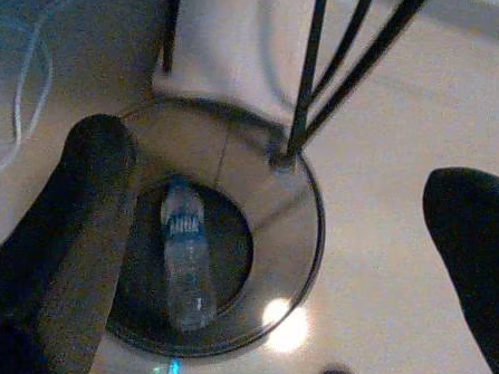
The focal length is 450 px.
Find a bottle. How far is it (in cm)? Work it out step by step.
Location: (191, 291)
Endpoints: (165, 255), (206, 251)
Apparent size = √((206 - 165)² + (255 - 251)²) = 41 px
Physical size ≈ 5.1 cm
Depth = focal length · physical size / apparent size = 450 · 5.1 / 41 = 56.0 cm
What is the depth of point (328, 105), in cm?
53.5
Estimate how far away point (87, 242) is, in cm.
6.9
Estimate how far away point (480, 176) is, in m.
0.09
